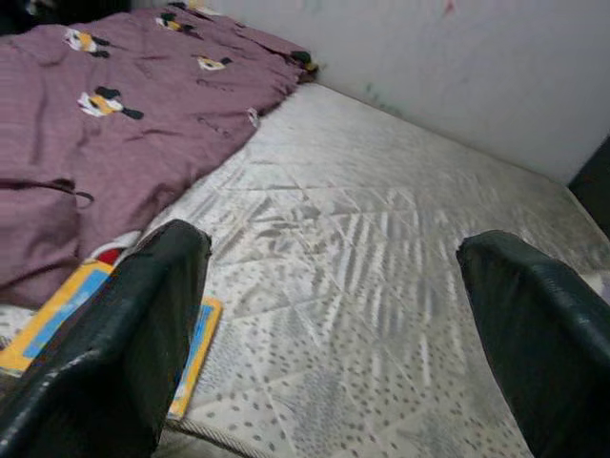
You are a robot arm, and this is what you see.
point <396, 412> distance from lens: 47.7 cm
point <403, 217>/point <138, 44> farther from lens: Point <138, 44>
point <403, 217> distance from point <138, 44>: 86.9 cm
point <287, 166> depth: 87.4 cm
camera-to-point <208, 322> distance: 48.4 cm
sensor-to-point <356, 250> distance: 71.1 cm
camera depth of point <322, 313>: 56.5 cm
